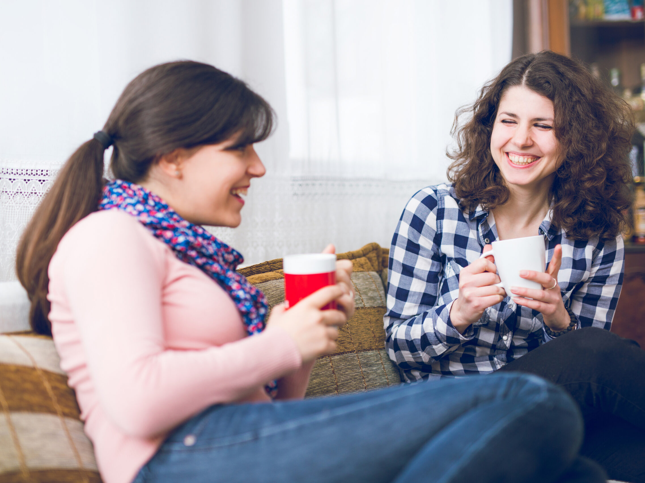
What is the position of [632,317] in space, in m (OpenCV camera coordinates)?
(1.22, 0.30, 2.03)

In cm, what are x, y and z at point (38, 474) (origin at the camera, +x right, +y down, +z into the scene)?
(-36, 30, 66)

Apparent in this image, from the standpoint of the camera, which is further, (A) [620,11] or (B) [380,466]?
(A) [620,11]

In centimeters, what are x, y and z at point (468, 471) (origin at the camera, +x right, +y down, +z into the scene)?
(17, 27, 61)

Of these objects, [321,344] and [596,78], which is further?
[596,78]

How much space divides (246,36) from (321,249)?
0.68 metres

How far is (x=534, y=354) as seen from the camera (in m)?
1.10

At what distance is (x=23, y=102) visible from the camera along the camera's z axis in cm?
118

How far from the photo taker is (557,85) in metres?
1.26

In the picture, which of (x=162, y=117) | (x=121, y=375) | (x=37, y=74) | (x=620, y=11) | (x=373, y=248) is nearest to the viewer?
(x=121, y=375)

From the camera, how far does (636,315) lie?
203 cm

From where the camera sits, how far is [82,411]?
78 cm

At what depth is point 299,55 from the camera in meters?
1.59

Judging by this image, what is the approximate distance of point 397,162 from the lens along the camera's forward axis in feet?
5.88

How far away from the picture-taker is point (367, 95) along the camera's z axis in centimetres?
172

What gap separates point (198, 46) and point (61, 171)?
0.74 m

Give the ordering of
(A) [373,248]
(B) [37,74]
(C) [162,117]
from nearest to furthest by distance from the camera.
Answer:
(C) [162,117]
(B) [37,74]
(A) [373,248]

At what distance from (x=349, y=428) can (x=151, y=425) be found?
24 centimetres

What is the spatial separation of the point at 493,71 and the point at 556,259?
3.79ft

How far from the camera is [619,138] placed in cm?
136

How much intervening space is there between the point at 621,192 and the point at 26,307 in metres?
1.40

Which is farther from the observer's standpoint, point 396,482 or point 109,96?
point 109,96

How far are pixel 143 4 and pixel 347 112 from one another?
2.23ft
